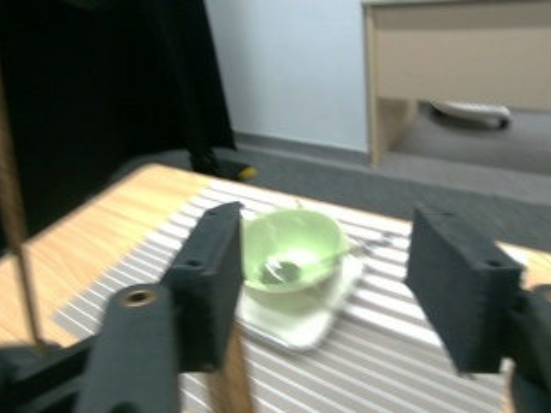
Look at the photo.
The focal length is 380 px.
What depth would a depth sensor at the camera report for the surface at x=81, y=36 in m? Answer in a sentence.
The camera sees the surface at x=81, y=36 at a depth of 1.43 m.
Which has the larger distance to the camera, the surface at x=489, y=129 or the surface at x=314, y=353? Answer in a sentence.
Between the surface at x=314, y=353 and the surface at x=489, y=129, the one that lies farther from the camera is the surface at x=489, y=129.
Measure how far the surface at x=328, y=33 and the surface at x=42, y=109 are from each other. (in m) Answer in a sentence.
The real-world distance between the surface at x=328, y=33 and the surface at x=42, y=109 is approximately 1.10 m.
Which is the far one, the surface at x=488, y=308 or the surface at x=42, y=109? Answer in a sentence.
Of the surface at x=488, y=308 and the surface at x=42, y=109, the camera is farther from the surface at x=42, y=109.
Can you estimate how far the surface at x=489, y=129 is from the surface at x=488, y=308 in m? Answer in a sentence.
From the surface at x=488, y=308 to the surface at x=489, y=129 it is 1.98 m.
